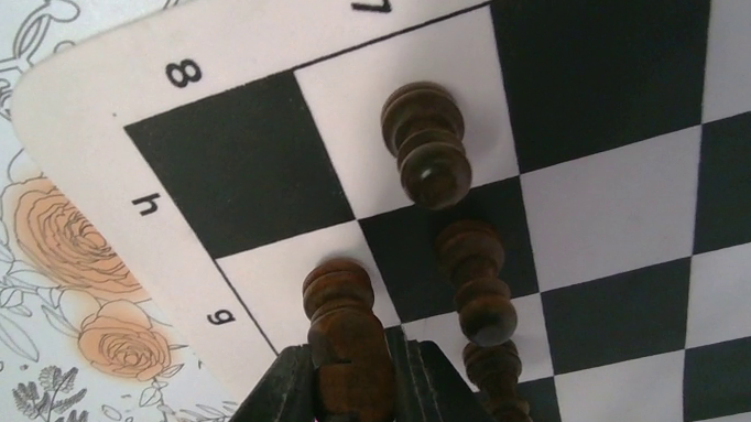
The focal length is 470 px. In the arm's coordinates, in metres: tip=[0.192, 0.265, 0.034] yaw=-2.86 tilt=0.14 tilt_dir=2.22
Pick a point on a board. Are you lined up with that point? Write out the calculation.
Board: pixel (617, 46)
Spot straight below the gripper: (361, 370)
Error right in the image ≈ 0.049 m
Error up in the image ≈ 0.057 m
Image right, in the arm's axes = (cos(yaw), sin(yaw)) = (cos(-2.86), sin(-2.86)) = (-0.961, -0.278)
Image up, in the arm's axes = (-sin(yaw), cos(yaw)) = (0.278, -0.961)
Move = error right × image right + error up × image up = 0.049 × (-0.961, -0.278) + 0.057 × (0.278, -0.961) = (-0.031, -0.068) m
Target = tip + move = (0.192, 0.265) + (-0.031, -0.068) = (0.161, 0.197) m
Length of the move = √((-0.031)² + (-0.068)²) = 0.075 m
Lined up (within 0.02 m)? 0.075 ≥ 0.02, so no
